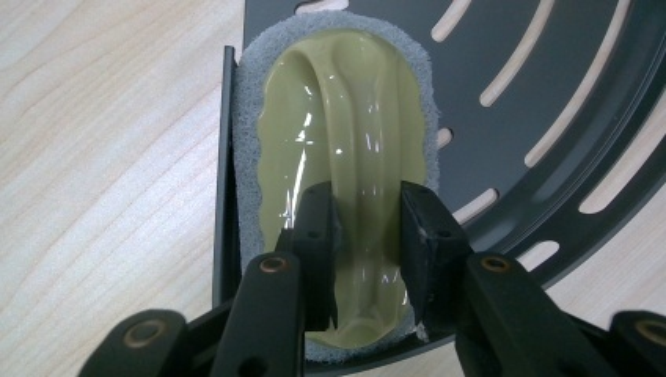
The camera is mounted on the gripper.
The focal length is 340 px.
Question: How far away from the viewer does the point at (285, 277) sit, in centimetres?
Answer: The depth is 6.7 centimetres.

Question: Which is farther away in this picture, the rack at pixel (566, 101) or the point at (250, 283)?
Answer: That's the rack at pixel (566, 101).

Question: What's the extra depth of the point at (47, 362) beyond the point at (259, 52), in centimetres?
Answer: I'd say 3.9 centimetres.

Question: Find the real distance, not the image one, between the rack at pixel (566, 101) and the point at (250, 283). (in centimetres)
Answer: Roughly 18.7 centimetres in a straight line.

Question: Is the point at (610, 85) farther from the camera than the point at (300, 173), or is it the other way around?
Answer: The point at (610, 85) is deeper.

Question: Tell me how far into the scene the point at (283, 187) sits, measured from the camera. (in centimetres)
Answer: 10.8 centimetres, roughly.

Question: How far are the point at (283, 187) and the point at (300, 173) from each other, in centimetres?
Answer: My estimate is 0.8 centimetres.

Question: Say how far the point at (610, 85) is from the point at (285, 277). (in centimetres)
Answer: approx 20.2 centimetres

